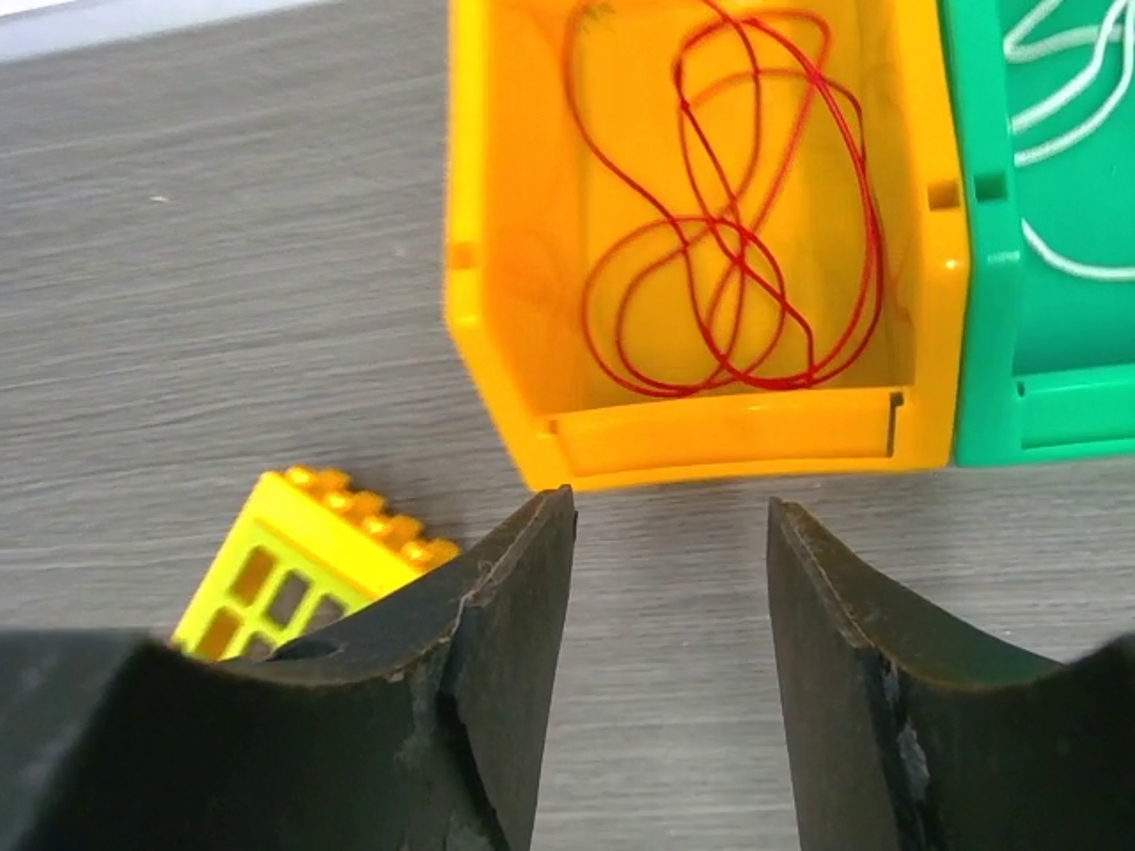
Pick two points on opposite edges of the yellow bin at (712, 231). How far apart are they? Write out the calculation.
Actual size: about 12.1 cm
Opposite edges: (447, 244), (967, 244)
Size in the image = 967 - 447 = 520 px
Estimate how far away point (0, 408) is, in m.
0.301
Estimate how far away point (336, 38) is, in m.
0.297
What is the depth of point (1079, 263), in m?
0.229
